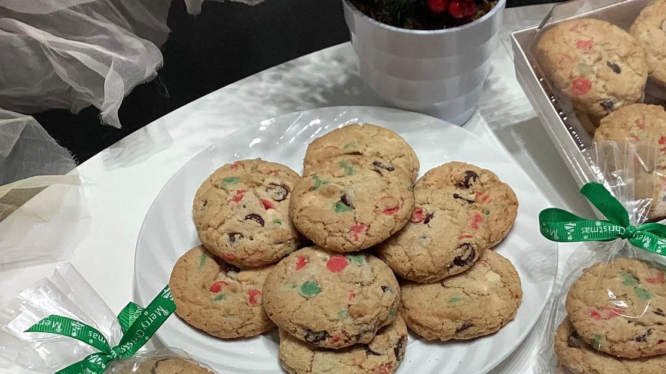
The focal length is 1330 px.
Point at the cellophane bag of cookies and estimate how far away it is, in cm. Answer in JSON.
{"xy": [622, 329], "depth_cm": 76.1}
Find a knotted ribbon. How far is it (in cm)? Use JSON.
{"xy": [619, 228], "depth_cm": 79.9}
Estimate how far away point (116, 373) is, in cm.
74.2
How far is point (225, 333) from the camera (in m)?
0.79
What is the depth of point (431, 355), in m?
0.80
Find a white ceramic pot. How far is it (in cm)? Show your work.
Position in the image: (427, 61)
Endpoints: (354, 51), (489, 69)
Span in pixels = √((489 − 354)² + (69 − 51)²) = 136 px
Physical span ≈ 8.8 cm
Depth = focal length × physical span / span in pixels = 1330 × 8.8 / 136 = 86.1 cm
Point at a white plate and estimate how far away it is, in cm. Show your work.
Position in the image: (421, 355)
Endpoints: (135, 258), (553, 272)
Span in pixels = √((553 − 135)² + (272 − 258)²) = 418 px
Physical span ≈ 25.8 cm
Depth = focal length × physical span / span in pixels = 1330 × 25.8 / 418 = 82.1 cm
